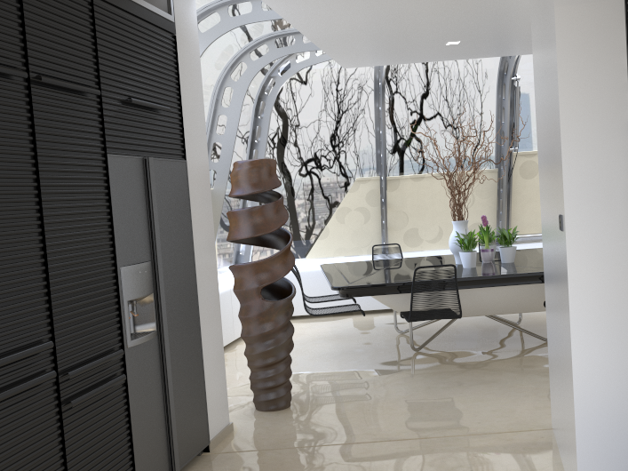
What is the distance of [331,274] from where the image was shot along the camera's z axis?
7.84 metres

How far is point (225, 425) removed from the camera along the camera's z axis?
16.9 feet

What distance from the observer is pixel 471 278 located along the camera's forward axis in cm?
670

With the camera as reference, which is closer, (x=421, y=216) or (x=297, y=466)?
(x=297, y=466)

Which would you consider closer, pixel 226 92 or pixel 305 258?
pixel 226 92

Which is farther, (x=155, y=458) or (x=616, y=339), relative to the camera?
(x=155, y=458)

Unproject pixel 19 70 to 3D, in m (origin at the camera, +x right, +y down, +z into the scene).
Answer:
(-1.15, -0.64, 3.04)

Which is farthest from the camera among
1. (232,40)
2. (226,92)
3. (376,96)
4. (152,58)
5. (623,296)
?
(376,96)

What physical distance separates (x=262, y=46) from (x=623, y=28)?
18.4 feet

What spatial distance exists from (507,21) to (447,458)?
4021 millimetres

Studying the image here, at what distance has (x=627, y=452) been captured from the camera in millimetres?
3408

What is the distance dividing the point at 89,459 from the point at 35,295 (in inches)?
32.1

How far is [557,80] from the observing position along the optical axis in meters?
3.40

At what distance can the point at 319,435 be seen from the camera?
16.5 ft

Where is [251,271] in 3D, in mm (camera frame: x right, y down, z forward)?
(-441, 255, 5559)

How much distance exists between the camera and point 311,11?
589cm

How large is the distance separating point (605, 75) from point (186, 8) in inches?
106

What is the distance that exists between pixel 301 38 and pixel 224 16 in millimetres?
1589

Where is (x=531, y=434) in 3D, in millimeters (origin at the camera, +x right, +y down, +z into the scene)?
(1315, 1202, 4784)

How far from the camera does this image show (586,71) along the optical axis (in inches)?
132

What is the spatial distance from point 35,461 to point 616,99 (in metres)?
2.77

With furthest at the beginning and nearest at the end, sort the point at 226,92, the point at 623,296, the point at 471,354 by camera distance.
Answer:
the point at 226,92 > the point at 471,354 > the point at 623,296

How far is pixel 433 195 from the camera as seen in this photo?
33.8 feet
